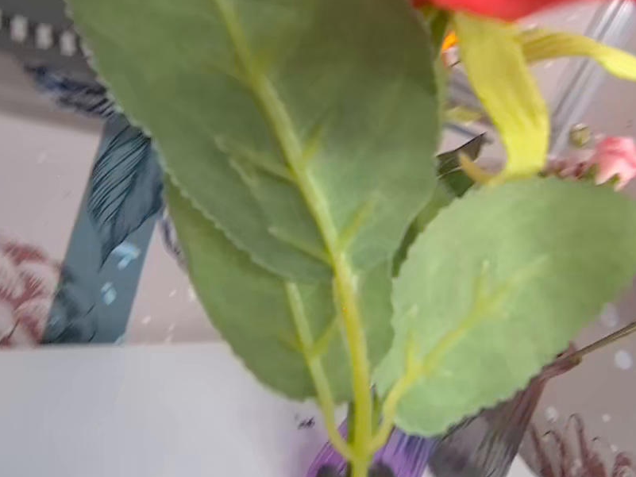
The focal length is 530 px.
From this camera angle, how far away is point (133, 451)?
54.8 cm

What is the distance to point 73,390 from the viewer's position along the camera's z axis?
0.575 metres

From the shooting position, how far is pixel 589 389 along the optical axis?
79.5 cm

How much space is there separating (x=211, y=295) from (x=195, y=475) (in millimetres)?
526

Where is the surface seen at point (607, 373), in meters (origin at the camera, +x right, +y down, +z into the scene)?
(0.423, 0.180, 0.774)

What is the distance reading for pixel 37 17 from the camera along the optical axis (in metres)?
0.310

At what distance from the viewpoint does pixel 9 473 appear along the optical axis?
482mm

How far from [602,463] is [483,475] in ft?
0.762

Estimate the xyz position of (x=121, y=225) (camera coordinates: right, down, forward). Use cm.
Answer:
(-21.3, -1.7, 60.2)

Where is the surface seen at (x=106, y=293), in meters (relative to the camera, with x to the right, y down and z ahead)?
(-0.238, 0.055, 0.635)

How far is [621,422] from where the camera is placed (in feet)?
2.485

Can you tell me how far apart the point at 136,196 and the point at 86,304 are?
132 mm

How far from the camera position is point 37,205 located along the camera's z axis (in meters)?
0.544

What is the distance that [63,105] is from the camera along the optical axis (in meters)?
0.508

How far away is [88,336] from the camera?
650mm
